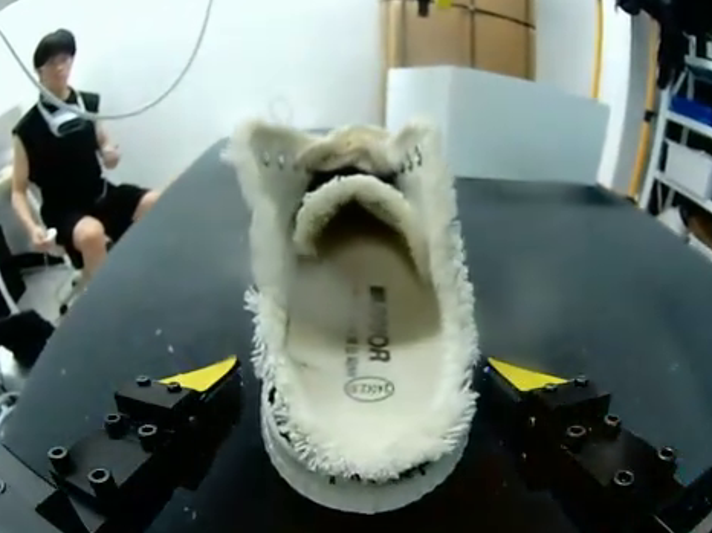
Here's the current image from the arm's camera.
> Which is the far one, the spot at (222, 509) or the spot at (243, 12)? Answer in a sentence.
Depth comparison of the spot at (222, 509) and the spot at (243, 12): the farther is the spot at (243, 12).
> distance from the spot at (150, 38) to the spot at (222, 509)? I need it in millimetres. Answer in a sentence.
The actual distance between the spot at (150, 38) and the spot at (222, 509) is close to 1853 mm.
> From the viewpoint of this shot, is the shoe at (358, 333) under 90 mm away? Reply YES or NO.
NO
